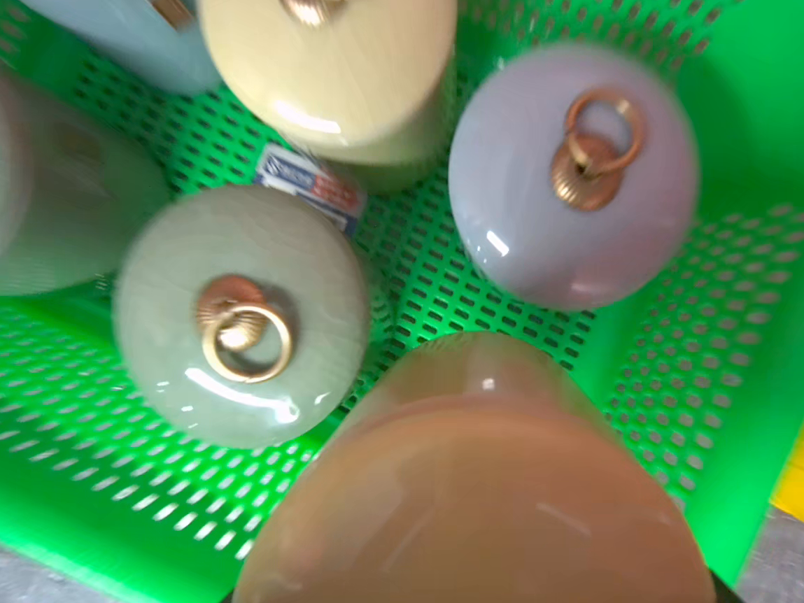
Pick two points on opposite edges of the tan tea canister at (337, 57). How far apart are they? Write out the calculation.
Actual span ~ 7.5 cm
Edge pixels: (213, 57), (452, 57)
Apparent span = 452 - 213 = 239 px
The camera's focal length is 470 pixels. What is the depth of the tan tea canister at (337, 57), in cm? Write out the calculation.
Distance from the camera = focal length * actual span / apparent span = 470 * 7.5 / 239 = 14.7 cm
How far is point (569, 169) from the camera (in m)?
0.141
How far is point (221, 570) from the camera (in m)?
0.152
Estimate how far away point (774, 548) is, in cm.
25.1
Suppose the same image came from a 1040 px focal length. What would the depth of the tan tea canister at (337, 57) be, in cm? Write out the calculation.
Distance from the camera = focal length * actual span / apparent span = 1040 * 7.5 / 239 = 32.6 cm
